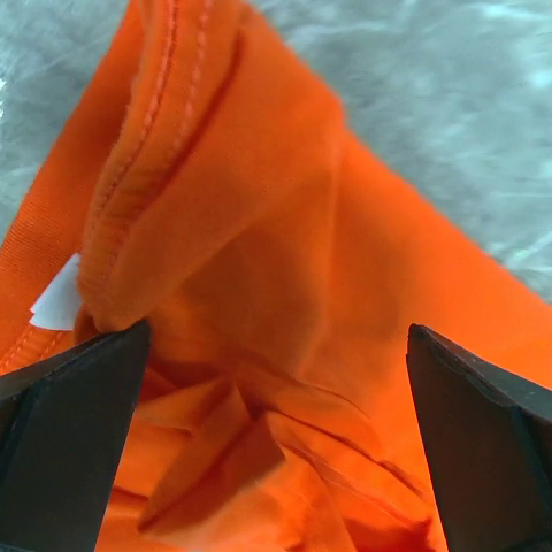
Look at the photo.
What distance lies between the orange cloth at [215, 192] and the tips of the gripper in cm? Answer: 5.3
